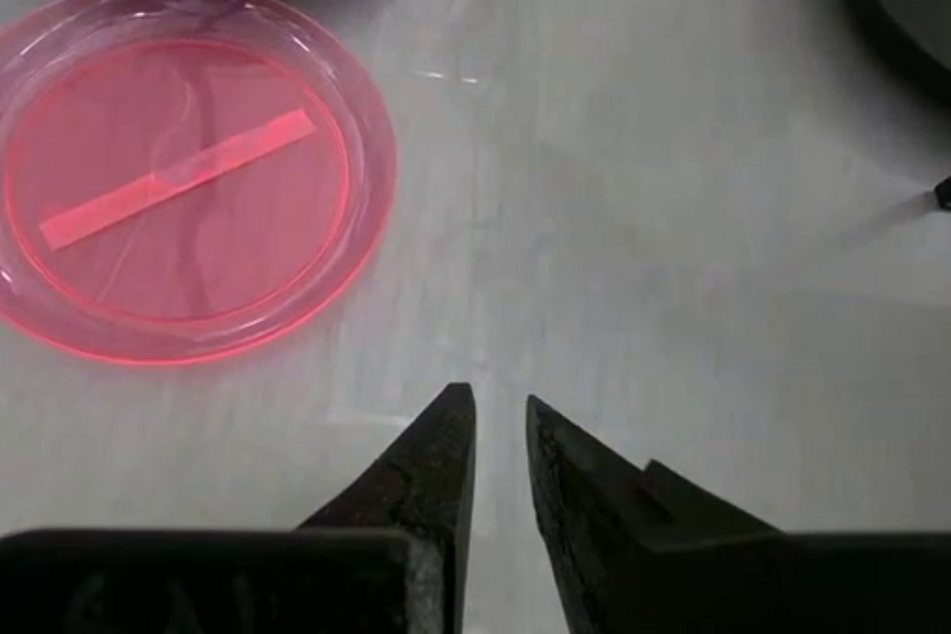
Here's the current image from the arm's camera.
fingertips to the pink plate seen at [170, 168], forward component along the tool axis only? It's 133 mm.
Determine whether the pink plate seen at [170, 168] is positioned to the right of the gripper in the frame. Nope.
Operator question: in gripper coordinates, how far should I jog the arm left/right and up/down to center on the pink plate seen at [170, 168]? It's 110 mm to the left and 23 mm up in the gripper's frame.
